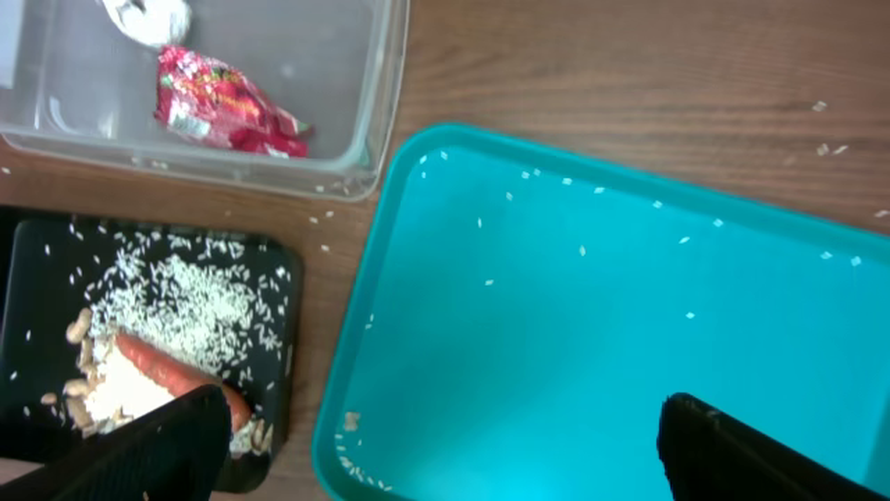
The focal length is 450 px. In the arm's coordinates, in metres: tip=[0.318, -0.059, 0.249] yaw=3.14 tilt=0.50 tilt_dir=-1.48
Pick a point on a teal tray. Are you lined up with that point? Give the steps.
Teal tray: at (581, 287)
Going straight down, the gripper lands at: (461, 309)
Error right in the image ≈ 0.090 m
Error up in the image ≈ 0.018 m
Image right, in the arm's axes = (cos(yaw), sin(yaw)) = (cos(3.14), sin(3.14)) = (-1.000, 0.002)
Image up, in the arm's axes = (-sin(yaw), cos(yaw)) = (-0.002, -1.000)
Move = error right × image right + error up × image up = 0.090 × (-1.000, 0.002) + 0.018 × (-0.002, -1.000) = (-0.090, -0.018) m
New position = tip + move = (0.318, -0.059) + (-0.090, -0.018) = (0.228, -0.077) m
Distance to move = √((-0.090)² + (-0.018)²) = 0.092 m
Lined up (within 0.02 m)? 0.092 ≥ 0.02, so no
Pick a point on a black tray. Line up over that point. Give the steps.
Black tray: at (42, 298)
Going straight down, the gripper lands at: (461, 309)
Error right in the image ≈ -0.346 m
Error up in the image ≈ 0.002 m
Image right, in the arm's axes = (cos(yaw), sin(yaw)) = (cos(3.14), sin(3.14)) = (-1.000, 0.002)
Image up, in the arm's axes = (-sin(yaw), cos(yaw)) = (-0.002, -1.000)
Move = error right × image right + error up × image up = -0.346 × (-1.000, 0.002) + 0.002 × (-0.002, -1.000) = (0.346, -0.003) m
New position = tip + move = (0.318, -0.059) + (0.346, -0.003) = (0.664, -0.062) m
Distance to move = √(0.346² + (-0.003)²) = 0.346 m
Already lined up (within 0.02 m)? 0.346 ≥ 0.02, so no
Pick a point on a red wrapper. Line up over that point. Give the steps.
Red wrapper: at (217, 110)
Going straight down, the gripper lands at: (461, 309)
Error right in the image ≈ -0.187 m
Error up in the image ≈ 0.149 m
Image right, in the arm's axes = (cos(yaw), sin(yaw)) = (cos(3.14), sin(3.14)) = (-1.000, 0.002)
Image up, in the arm's axes = (-sin(yaw), cos(yaw)) = (-0.002, -1.000)
Move = error right × image right + error up × image up = -0.187 × (-1.000, 0.002) + 0.149 × (-0.002, -1.000) = (0.187, -0.149) m
New position = tip + move = (0.318, -0.059) + (0.187, -0.149) = (0.505, -0.208) m
Distance to move = √(0.187² + (-0.149)²) = 0.239 m
Already lined up (within 0.02 m)? 0.239 ≥ 0.02, so no
